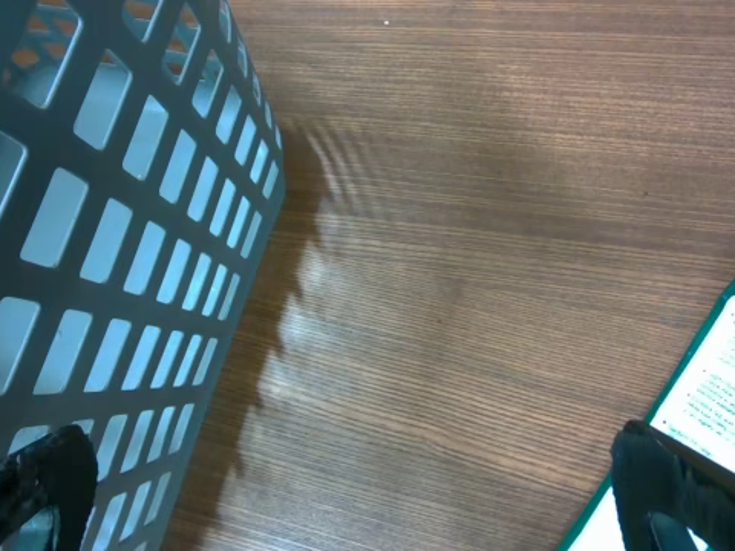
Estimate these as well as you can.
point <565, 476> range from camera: 267 mm
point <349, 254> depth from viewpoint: 322 mm
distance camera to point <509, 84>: 331 mm
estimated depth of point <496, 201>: 313 mm
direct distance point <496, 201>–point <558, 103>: 77 mm
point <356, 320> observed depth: 310 mm
